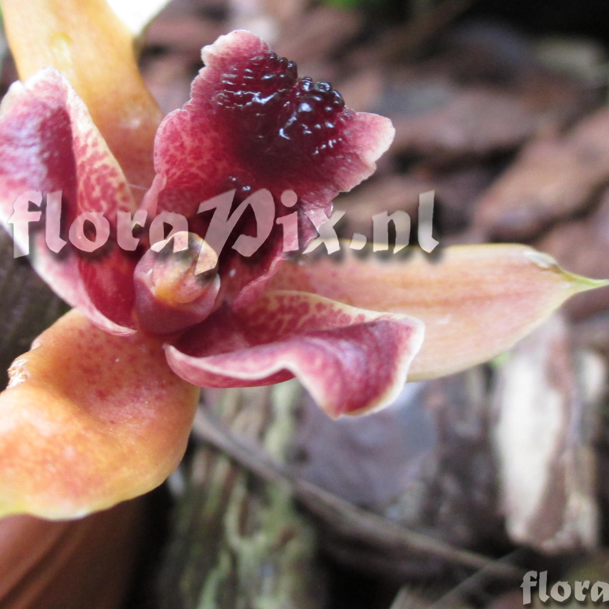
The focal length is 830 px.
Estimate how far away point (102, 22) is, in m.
0.051
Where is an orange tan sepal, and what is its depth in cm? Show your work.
Position in the image: (446, 295)
Edge pixels: (273, 285), (607, 282)
Apparent size = sqrt((607 - 273)**2 + (285 - 282)**2) = 334 px
True size ~ 2.1 cm
Depth = focal length * true size / apparent size = 830 * 2.1 / 334 = 5.2 cm
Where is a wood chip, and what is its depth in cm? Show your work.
Position in the image: (549, 441)
Edge pixels: (547, 321), (549, 554)
Apparent size = sqrt((549 - 547)**2 + (554 - 321)**2) = 233 px
True size ~ 2.1 cm
Depth = focal length * true size / apparent size = 830 * 2.1 / 233 = 7.5 cm
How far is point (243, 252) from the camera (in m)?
0.051
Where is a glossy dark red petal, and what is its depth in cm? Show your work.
Position in the image: (259, 148)
Edge pixels: (152, 216), (329, 87)
Apparent size = sqrt((329 - 152)**2 + (216 - 87)**2) = 219 px
True size ~ 1.3 cm
Depth = focal length * true size / apparent size = 830 * 1.3 / 219 = 4.9 cm
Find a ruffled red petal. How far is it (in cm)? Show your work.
Position in the image: (85, 182)
Edge pixels: (24, 83), (114, 333)
Apparent size = sqrt((114 - 24)**2 + (333 - 83)**2) = 266 px
True size ~ 1.4 cm
Depth = focal length * true size / apparent size = 830 * 1.4 / 266 = 4.4 cm
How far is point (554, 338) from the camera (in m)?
0.082
